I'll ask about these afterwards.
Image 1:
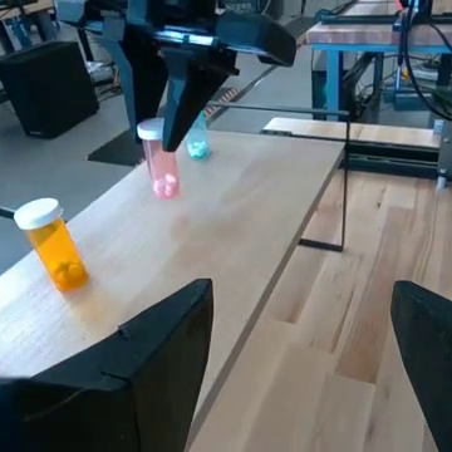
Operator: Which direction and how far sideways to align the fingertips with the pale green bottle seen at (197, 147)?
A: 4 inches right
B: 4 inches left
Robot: B
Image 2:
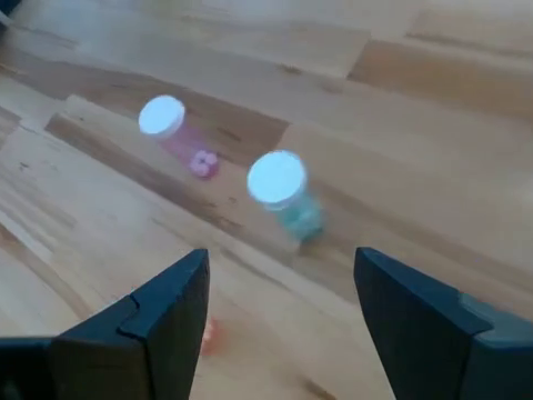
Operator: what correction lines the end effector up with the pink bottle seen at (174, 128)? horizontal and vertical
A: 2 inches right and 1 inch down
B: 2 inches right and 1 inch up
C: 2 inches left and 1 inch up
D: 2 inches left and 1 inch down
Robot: C
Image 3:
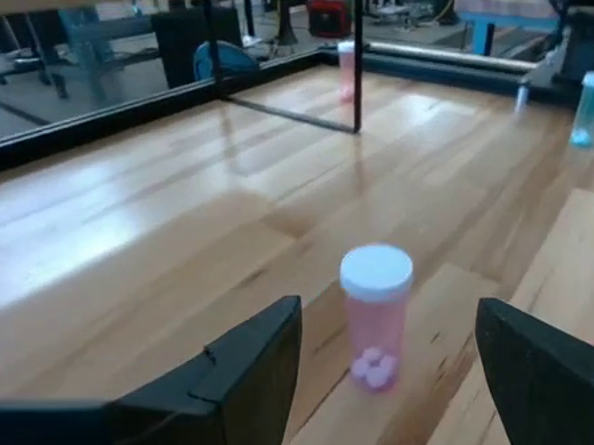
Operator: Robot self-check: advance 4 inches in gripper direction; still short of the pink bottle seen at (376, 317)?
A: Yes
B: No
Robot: B
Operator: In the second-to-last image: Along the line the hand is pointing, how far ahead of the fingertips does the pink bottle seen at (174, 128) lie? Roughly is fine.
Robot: 4 inches
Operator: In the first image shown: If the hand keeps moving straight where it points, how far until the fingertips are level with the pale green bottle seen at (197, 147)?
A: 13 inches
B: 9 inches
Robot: A
